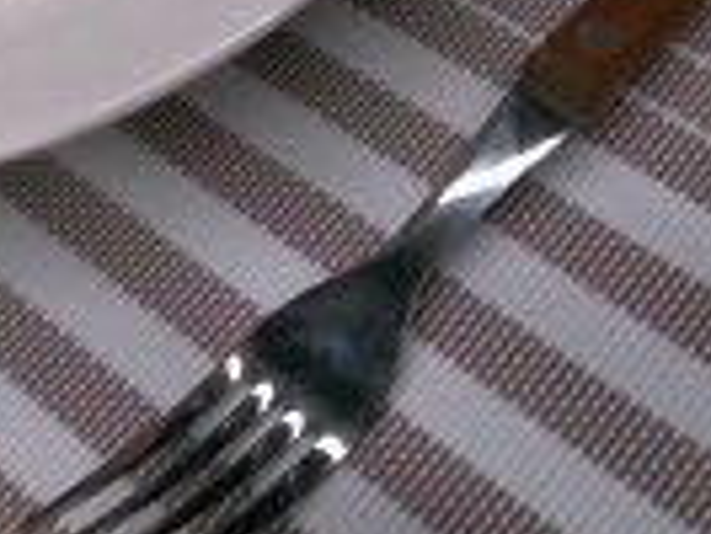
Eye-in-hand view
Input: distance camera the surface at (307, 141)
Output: approximately 0.200 m
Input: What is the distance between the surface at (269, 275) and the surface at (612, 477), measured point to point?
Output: approximately 0.061 m
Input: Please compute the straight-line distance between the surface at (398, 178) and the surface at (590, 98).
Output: approximately 0.033 m
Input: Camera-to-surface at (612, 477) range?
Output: approximately 0.171 m
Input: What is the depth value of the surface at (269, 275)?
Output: approximately 0.188 m
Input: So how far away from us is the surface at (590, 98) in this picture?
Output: approximately 0.189 m
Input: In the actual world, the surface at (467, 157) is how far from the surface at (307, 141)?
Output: approximately 0.028 m
